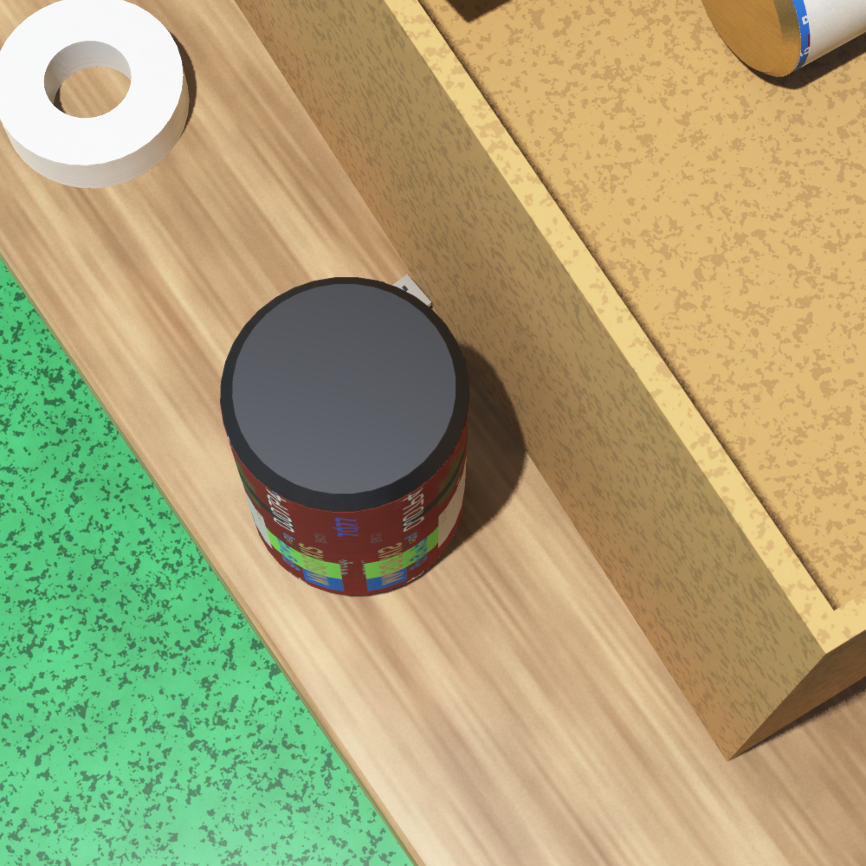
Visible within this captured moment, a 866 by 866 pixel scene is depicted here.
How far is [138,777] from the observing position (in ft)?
4.590

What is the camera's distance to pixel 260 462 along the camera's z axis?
55.9cm

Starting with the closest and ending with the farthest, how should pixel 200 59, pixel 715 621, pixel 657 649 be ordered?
pixel 715 621 → pixel 657 649 → pixel 200 59

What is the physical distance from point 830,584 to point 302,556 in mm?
182

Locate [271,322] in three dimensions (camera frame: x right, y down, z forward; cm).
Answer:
(-4.8, -3.3, 57.2)

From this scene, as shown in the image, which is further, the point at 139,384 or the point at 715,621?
the point at 139,384

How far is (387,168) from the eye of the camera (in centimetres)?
64.4

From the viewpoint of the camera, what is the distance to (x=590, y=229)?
70.0 cm

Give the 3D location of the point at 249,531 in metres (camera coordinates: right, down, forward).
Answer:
(-0.064, 0.034, 0.666)

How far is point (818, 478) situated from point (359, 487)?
192 mm

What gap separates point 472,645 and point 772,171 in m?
0.209

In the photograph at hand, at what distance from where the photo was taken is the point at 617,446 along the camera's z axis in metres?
0.559

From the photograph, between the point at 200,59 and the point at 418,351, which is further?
the point at 200,59

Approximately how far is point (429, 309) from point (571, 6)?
204 mm

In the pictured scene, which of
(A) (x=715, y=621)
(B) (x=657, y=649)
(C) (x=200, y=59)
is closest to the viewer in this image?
(A) (x=715, y=621)

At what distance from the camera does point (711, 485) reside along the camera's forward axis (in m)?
0.494

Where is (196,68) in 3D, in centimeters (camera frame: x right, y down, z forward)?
(-8.9, -13.7, 72.4)

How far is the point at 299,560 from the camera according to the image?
2.060ft

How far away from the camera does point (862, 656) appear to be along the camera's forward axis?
559 millimetres

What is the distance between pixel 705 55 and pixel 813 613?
30.4cm

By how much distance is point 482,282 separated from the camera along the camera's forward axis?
605 mm

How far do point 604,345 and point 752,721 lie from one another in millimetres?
138

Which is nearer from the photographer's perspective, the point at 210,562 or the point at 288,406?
the point at 288,406
